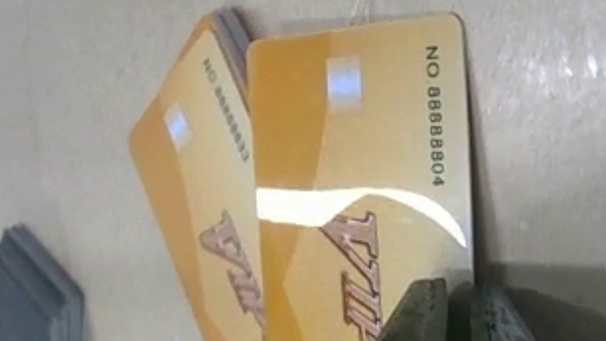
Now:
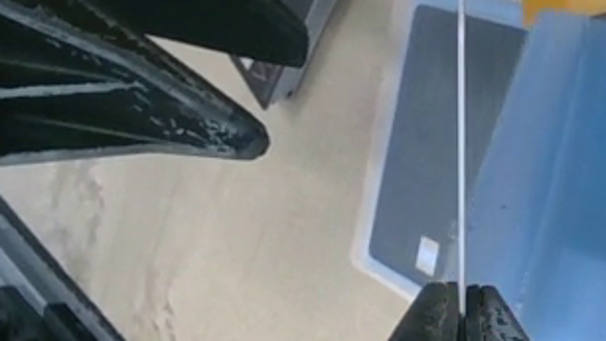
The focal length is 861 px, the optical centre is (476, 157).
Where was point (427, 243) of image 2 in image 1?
out of view
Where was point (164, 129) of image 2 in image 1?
out of view
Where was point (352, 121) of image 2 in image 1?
out of view
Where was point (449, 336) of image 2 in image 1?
on the gripper
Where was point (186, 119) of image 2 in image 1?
out of view
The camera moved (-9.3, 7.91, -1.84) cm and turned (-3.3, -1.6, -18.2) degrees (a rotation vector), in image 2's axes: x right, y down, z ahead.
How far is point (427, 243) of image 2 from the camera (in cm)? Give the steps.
Match in image 1: out of view, so can't triangulate
Estimated depth ~ 27.6 cm
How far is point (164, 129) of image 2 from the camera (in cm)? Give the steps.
Match in image 1: out of view, so can't triangulate
Estimated depth ~ 21.8 cm
